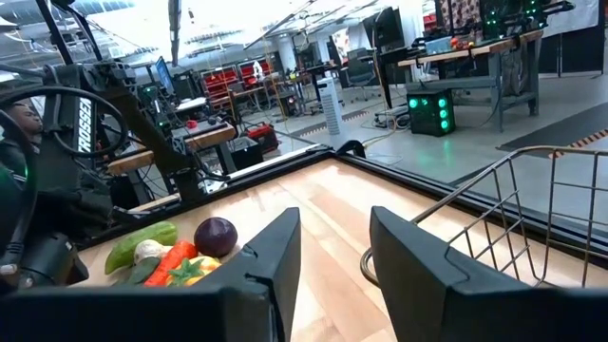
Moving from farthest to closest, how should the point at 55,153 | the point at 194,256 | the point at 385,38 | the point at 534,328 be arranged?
the point at 385,38 > the point at 194,256 > the point at 55,153 > the point at 534,328

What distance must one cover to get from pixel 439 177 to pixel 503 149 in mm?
777

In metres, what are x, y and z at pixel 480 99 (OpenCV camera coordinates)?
(2.393, -0.971, 4.102)

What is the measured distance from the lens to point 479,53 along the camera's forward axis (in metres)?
2.923

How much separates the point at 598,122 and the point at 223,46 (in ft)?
16.415

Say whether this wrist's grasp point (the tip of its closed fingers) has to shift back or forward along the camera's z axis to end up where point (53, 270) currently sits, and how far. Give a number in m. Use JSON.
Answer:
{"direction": "forward", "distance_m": 0.132}

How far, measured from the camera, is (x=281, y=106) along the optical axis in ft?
17.906

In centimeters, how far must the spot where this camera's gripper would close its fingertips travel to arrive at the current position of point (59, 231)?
28.4

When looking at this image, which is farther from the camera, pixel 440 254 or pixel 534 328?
pixel 440 254

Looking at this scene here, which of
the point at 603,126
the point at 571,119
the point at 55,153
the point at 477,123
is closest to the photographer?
the point at 55,153

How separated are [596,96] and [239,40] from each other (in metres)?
5.000

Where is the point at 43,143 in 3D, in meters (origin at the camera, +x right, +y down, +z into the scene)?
(-0.280, -0.030, 0.331)

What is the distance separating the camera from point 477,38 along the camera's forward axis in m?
3.346

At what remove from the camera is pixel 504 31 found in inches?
128.10

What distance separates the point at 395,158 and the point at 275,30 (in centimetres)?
331.4

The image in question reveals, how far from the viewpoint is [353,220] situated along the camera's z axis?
48.7 cm

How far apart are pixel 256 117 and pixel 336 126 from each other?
184.8 cm

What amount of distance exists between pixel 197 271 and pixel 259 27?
5551 millimetres

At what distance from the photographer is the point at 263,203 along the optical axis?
2.141 feet

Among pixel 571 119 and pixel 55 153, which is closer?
pixel 55 153

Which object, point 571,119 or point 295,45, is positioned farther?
point 295,45

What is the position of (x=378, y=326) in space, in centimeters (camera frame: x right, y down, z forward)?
(7.2, 14.5, 28.8)

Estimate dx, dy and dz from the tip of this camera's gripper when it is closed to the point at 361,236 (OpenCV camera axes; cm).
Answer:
(7.5, 7.3, 33.1)

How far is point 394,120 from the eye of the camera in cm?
478.1

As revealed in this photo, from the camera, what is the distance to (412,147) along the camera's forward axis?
3.680 m

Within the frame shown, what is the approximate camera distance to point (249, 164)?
8.907 feet

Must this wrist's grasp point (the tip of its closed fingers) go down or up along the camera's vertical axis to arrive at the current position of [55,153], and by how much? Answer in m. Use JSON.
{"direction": "up", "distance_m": 0.038}
